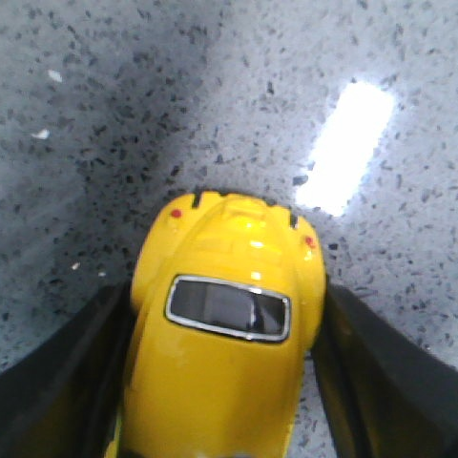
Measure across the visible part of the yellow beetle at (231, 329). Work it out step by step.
Physical size ≈ 4.2 cm
Edge pixels: (136, 321), (315, 336)
Apparent size = √((315 − 136)² + (336 − 321)²) = 180 px
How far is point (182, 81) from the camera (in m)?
0.125
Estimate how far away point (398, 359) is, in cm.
8.2
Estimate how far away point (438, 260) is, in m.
0.131
